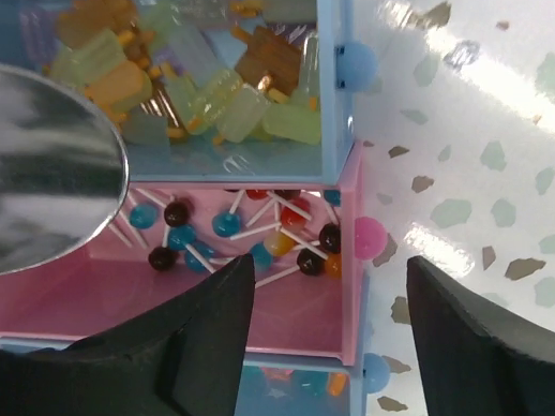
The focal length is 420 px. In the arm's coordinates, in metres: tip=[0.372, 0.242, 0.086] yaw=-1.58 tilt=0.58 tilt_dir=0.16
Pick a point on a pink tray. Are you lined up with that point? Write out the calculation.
Pink tray: pixel (83, 293)
Spot straight below the gripper: (345, 207)
Error right in the image ≈ -0.136 m
Error up in the image ≈ -0.043 m
Image right, in the arm's axes = (cos(yaw), sin(yaw)) = (cos(-1.58), sin(-1.58)) = (-0.009, -1.000)
Image up, in the arm's axes = (-sin(yaw), cos(yaw)) = (1.000, -0.009)
Move = error right * image right + error up * image up = -0.136 * (-0.009, -1.000) + (-0.043) * (1.000, -0.009) = (-0.042, 0.136) m
New position = tip + move = (0.372, 0.242) + (-0.042, 0.136) = (0.330, 0.378) m
Length of the move = sqrt((-0.042)^2 + 0.136^2) = 0.142 m
Lined up (within 0.02 m)? 0.142 >= 0.02, so no
